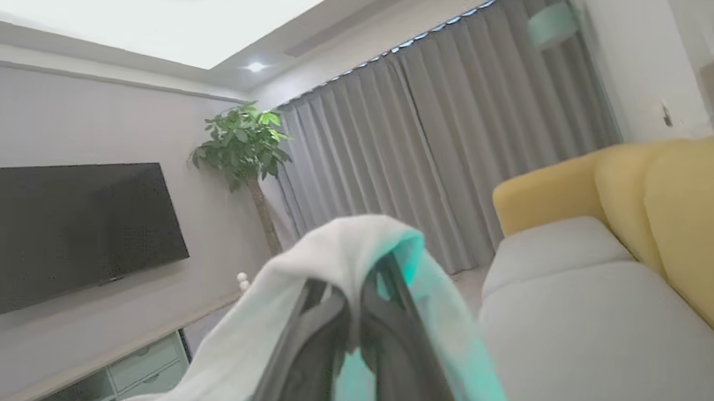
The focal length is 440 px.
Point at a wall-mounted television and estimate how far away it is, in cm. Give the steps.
Position in the image: (74, 223)
Edges: (56, 166), (92, 284)
Span in pixels = √((92 - 56)² + (284 - 166)²) = 123 px
Physical span ≈ 69.4 cm
Distance from the camera = focal length × physical span / span in pixels = 440 × 69.4 / 123 = 248.3 cm
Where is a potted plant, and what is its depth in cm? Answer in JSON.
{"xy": [242, 152], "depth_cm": 356.4}
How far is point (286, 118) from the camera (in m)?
4.35
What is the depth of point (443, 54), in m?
3.69
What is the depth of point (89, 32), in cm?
278.9
